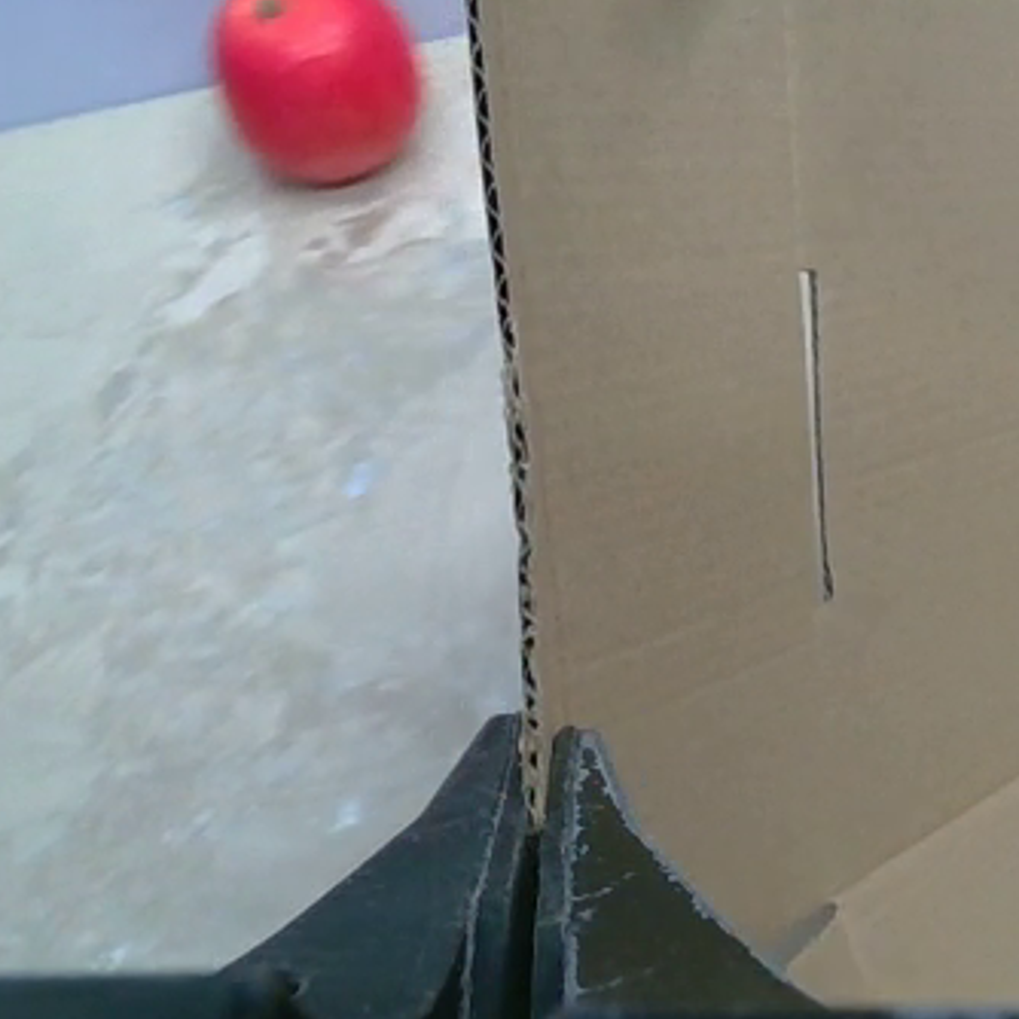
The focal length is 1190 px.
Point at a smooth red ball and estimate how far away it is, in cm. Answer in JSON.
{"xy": [309, 47], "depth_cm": 42.2}
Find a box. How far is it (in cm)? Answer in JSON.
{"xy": [1014, 297], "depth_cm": 24.1}
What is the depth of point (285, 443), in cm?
42.2
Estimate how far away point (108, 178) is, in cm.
47.3
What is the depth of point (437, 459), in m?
0.42
